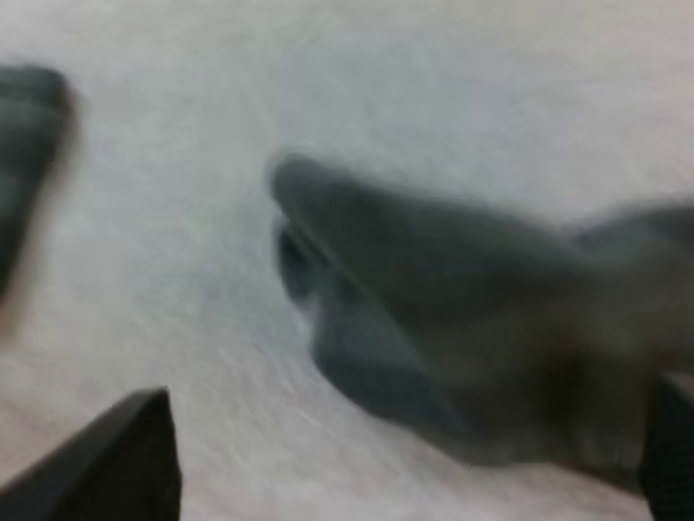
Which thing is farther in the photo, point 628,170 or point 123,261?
point 123,261

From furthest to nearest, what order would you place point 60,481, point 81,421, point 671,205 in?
point 81,421, point 671,205, point 60,481

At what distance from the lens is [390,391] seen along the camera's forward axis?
287 mm

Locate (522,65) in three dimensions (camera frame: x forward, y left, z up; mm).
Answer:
(351, -86, 95)

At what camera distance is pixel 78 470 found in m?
0.081

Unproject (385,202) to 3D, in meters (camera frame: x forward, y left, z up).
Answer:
(0.313, -0.017, 0.026)

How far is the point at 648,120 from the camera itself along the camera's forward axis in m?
0.326

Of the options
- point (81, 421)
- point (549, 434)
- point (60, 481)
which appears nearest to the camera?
point (60, 481)

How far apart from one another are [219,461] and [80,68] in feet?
0.835

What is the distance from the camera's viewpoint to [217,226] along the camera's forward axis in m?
0.393

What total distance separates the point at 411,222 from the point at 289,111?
0.128m

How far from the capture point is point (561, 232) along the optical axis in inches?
13.02

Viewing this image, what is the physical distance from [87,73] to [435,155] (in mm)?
228

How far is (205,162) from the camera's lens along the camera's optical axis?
0.404 m

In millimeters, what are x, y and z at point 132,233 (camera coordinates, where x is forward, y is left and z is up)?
(411, 121, 15)

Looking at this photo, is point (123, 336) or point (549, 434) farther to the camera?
point (123, 336)

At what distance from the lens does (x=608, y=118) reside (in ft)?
1.090

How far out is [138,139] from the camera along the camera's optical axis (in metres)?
0.422

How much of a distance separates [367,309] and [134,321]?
16.3 cm

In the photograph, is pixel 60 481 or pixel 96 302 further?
pixel 96 302

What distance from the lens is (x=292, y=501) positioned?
34.7cm

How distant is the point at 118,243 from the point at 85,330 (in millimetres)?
52

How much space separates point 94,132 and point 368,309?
0.763 ft
